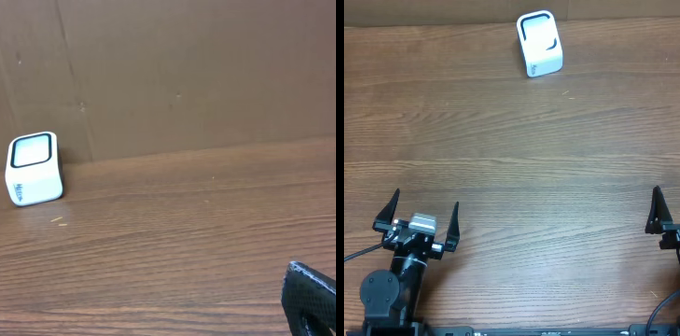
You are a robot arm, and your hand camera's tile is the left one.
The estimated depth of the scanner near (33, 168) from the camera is 19.2 in.
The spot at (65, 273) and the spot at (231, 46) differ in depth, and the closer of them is the spot at (65, 273).
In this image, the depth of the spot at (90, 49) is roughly 21.5 in.
